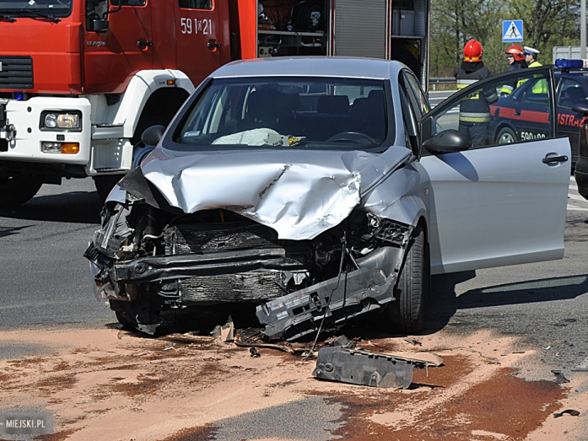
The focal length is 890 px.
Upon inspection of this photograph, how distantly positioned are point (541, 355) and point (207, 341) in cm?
198

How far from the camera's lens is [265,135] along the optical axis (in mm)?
6130

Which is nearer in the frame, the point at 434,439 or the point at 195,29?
the point at 434,439

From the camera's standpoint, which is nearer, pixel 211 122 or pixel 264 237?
pixel 264 237

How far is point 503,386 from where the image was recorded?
15.0 feet

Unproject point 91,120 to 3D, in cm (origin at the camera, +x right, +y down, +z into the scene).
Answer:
(-212, -105, 924)

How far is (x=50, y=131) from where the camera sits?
360 inches

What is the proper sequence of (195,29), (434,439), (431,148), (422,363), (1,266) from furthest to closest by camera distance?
(195,29) → (1,266) → (431,148) → (422,363) → (434,439)

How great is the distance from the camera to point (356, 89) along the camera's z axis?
642cm

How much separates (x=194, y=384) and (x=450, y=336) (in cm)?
184

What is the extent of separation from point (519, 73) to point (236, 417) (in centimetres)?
352

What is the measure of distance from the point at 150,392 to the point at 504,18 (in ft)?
176

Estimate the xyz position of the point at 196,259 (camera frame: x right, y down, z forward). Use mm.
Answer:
(-563, 223, 5089)

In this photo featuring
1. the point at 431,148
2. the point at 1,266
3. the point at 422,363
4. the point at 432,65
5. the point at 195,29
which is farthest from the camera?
the point at 432,65

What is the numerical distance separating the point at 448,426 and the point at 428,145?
7.88 feet

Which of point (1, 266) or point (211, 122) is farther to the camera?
point (1, 266)

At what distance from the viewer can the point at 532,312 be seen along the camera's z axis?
6.31m

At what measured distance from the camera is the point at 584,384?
4638 millimetres

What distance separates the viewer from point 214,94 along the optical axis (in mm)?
6659

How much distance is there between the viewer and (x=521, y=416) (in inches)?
163

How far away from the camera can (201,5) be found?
1059 centimetres

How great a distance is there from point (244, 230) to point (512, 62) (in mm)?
10503

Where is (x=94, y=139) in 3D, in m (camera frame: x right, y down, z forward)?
(-2.08, -0.84, 9.20)
